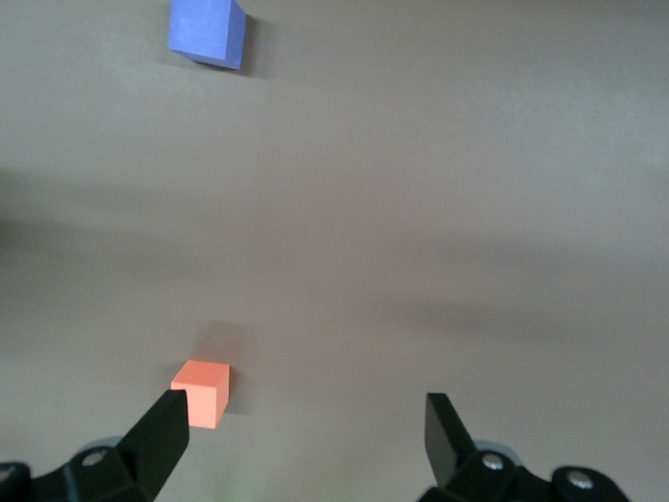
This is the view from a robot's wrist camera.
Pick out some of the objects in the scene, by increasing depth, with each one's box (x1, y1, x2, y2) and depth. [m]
blue cube: [168, 0, 246, 70], 0.408 m
orange cube: [170, 360, 230, 429], 0.528 m

